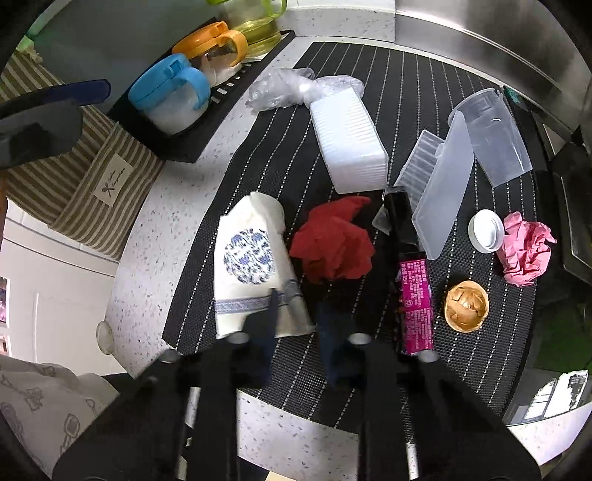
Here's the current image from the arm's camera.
The camera is separated from pixel x=123, y=325 by 18.0 cm.
The camera sees pixel x=230, y=197 at a depth of 19.1 cm.
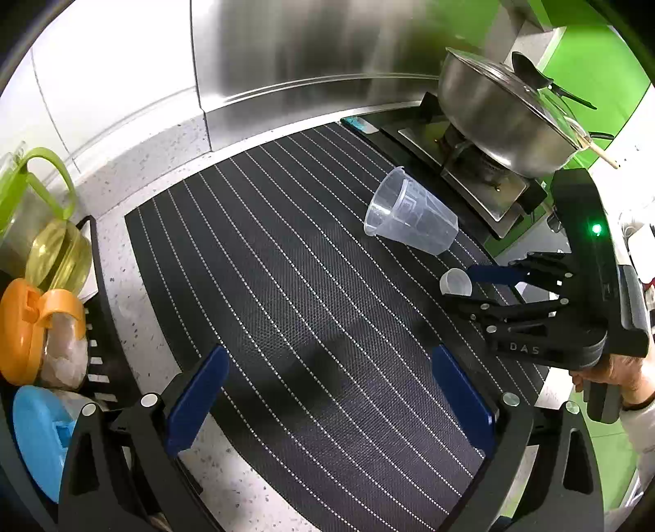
The camera is separated from pixel x=425, y=403 by 17.4 cm.
The camera sees pixel x=179, y=255 at a depth of 19.6 cm.
